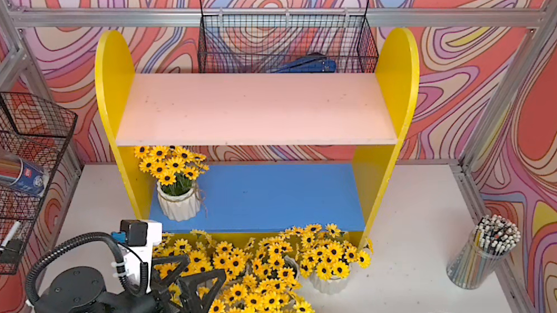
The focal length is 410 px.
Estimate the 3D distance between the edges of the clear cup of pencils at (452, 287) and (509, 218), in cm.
20.9
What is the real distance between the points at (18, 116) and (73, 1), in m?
0.30
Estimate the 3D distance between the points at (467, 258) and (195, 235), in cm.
60.9
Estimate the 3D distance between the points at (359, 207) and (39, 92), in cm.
84.0
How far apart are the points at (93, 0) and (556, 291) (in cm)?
121.0
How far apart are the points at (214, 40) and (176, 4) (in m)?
0.12
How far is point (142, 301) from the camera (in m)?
0.53
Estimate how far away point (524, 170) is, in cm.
100.3
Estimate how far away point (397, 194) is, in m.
1.16
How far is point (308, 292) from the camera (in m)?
0.97
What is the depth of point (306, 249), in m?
0.88
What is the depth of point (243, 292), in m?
0.78
